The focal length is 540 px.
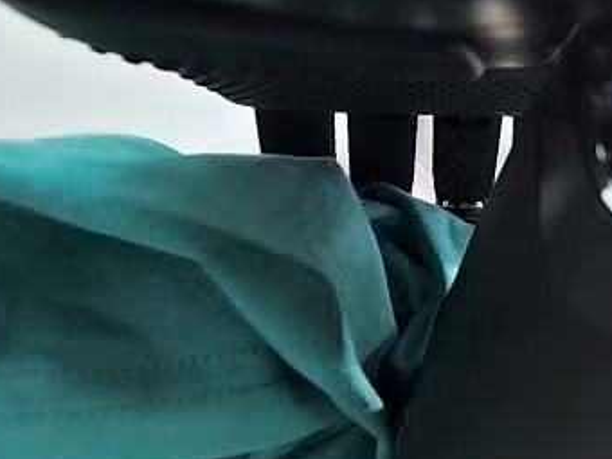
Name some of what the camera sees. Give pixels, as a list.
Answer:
- teal cloth (103, 321)

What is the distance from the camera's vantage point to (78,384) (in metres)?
0.095

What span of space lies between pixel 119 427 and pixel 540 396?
2.52 inches

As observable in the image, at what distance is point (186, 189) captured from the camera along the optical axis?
0.090m

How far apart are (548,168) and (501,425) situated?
0.133 feet

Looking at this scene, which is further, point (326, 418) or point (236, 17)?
point (326, 418)

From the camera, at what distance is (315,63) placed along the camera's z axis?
0.222 ft

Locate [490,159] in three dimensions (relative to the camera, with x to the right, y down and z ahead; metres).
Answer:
(0.046, -0.018, 0.131)

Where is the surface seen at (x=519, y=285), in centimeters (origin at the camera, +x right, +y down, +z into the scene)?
(2.8, 0.7, 6.7)

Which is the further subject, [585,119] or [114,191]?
[114,191]

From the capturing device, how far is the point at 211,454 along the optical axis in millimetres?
97

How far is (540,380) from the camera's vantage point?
7.0 cm

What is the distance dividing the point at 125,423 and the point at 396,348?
4.4 cm

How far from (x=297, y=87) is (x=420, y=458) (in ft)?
0.208

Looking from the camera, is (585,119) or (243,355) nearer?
(585,119)

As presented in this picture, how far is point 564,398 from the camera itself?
0.069 m

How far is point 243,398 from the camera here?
96mm

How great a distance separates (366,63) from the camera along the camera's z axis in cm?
6.5
